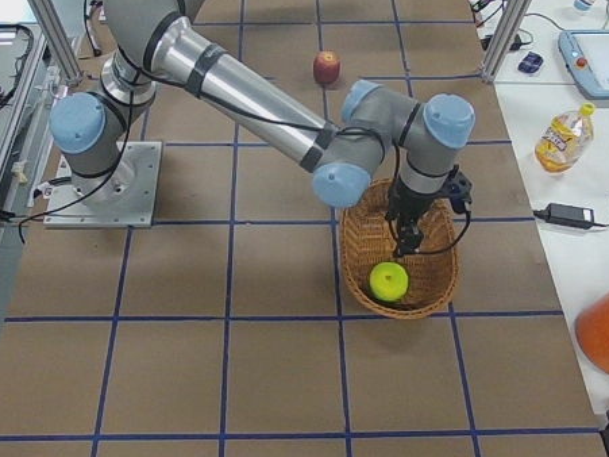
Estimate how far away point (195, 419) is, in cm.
96.1
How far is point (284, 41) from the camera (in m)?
1.501
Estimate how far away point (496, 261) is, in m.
1.123
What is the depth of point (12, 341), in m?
1.038
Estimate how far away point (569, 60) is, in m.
1.530
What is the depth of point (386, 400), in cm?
97.7
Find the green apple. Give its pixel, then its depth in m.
(389, 281), 1.010 m
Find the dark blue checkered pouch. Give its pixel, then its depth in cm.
(531, 62), 151.7 cm
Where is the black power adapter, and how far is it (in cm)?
(570, 215), 125.5 cm
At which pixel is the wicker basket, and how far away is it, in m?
(367, 235), 1.143 m
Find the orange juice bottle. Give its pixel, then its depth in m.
(567, 133), 1.264 m
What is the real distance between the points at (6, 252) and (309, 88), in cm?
143.9
